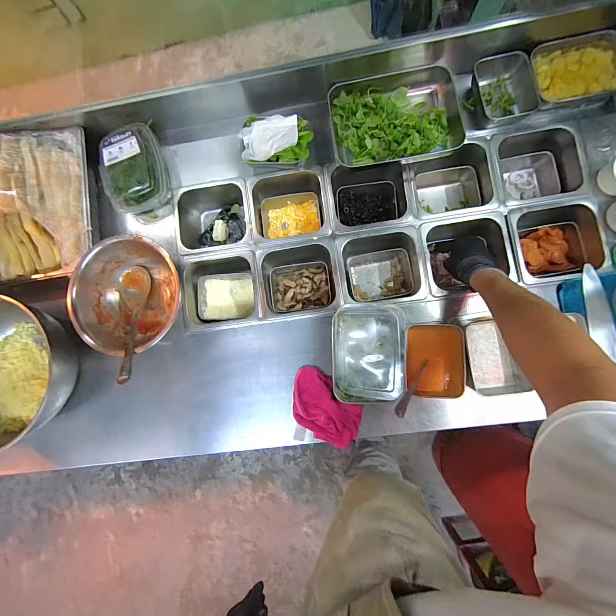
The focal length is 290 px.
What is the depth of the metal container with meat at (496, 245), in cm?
63.9
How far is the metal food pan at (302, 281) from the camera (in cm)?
67.6
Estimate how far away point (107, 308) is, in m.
0.574
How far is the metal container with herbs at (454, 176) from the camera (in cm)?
66.9
